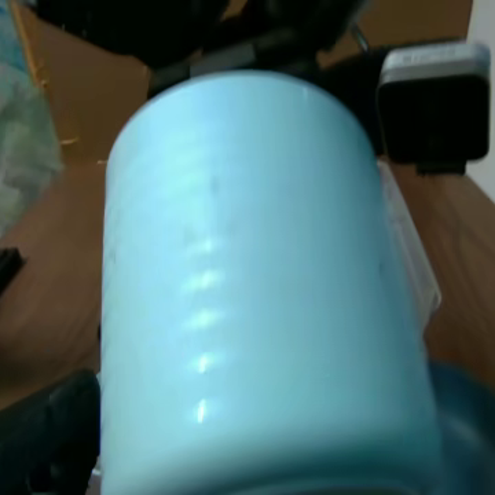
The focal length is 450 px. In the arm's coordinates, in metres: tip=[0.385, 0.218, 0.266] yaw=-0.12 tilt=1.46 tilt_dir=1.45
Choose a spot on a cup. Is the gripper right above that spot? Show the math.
Cup: at (259, 275)
Spot straight below the gripper: below the picture
Error right in the picture ~ -0.009 m
Error up in the picture ~ 0.004 m
Picture right, in the arm's axes = (cos(yaw), sin(yaw)) = (cos(-0.12), sin(-0.12)) = (0.993, -0.120)
Picture up, in the arm's axes = (-sin(yaw), cos(yaw)) = (0.120, 0.993)
Move = error right * picture right + error up * picture up = -0.009 * (0.993, -0.120) + 0.004 * (0.120, 0.993) = (-0.008, 0.005) m
Goal = tip + move = (0.385, 0.218) + (-0.008, 0.005) = (0.377, 0.223) m
Distance to move = sqrt((-0.008)**2 + 0.005**2) = 0.009 m
Lined up (within 0.02 m)? 0.009 < 0.02, so yes
